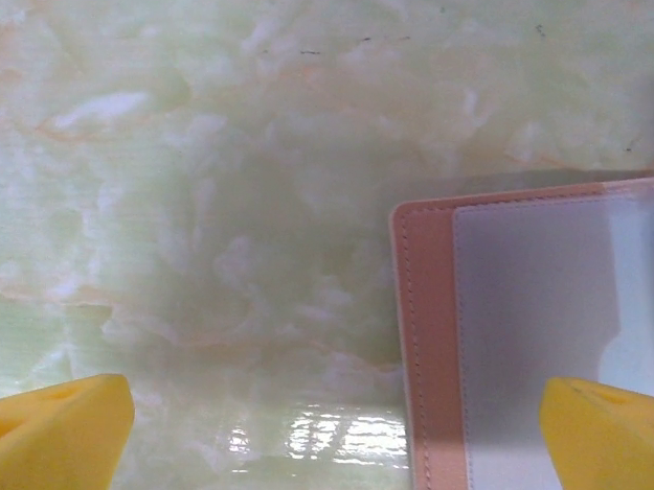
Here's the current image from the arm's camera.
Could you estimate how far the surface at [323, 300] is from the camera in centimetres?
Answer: 12.3 centimetres.
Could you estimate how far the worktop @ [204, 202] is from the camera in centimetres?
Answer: 12.5 centimetres.
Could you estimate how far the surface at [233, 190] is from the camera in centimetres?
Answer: 12.4 centimetres.
